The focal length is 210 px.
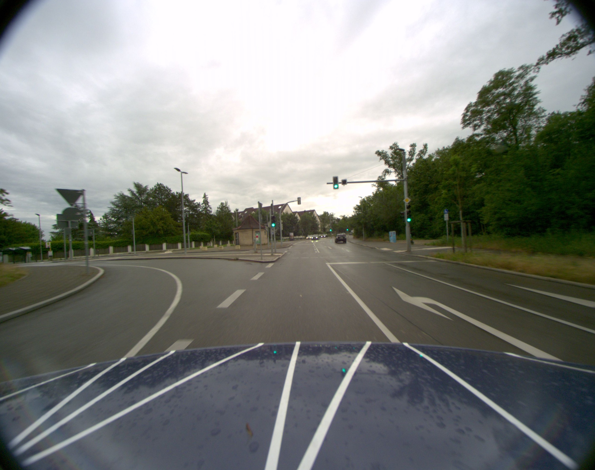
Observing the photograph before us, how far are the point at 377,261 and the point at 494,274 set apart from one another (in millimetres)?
5146

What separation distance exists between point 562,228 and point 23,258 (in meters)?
67.5

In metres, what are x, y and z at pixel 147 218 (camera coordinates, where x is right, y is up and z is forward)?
(-30.44, 3.84, 42.15)

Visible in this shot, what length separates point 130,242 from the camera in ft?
129

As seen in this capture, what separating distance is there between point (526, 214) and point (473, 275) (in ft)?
24.0

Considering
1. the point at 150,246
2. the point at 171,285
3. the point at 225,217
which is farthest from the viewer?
the point at 225,217

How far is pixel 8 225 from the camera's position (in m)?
37.7

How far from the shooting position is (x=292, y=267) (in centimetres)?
1106

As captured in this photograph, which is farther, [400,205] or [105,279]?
[400,205]

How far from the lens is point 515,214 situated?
513 inches

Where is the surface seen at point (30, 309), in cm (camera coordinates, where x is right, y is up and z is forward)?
(-646, -173, 504)

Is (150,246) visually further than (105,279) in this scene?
Yes

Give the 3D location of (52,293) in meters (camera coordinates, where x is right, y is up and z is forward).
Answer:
(-7.58, -1.72, 6.44)

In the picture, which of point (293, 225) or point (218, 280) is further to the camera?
point (293, 225)

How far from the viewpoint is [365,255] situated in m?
16.2

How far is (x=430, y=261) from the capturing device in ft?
38.7

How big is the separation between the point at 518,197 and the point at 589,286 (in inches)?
407

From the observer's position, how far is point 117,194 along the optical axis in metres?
54.1

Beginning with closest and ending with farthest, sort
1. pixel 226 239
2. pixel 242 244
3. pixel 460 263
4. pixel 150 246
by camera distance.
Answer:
1. pixel 460 263
2. pixel 242 244
3. pixel 150 246
4. pixel 226 239

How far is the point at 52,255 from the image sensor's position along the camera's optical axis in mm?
36684

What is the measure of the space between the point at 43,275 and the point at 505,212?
25471mm

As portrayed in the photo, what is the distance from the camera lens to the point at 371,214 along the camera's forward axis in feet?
113

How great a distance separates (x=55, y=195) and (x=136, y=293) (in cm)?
632
